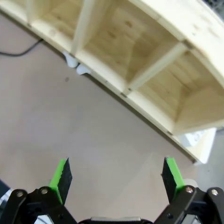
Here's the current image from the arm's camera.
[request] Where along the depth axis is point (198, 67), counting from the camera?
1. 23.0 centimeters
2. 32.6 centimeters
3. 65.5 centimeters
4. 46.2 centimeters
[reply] 4.
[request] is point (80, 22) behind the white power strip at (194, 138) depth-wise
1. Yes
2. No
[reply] 2.
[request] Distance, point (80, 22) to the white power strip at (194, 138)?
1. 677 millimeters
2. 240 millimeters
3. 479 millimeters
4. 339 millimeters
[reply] 3.
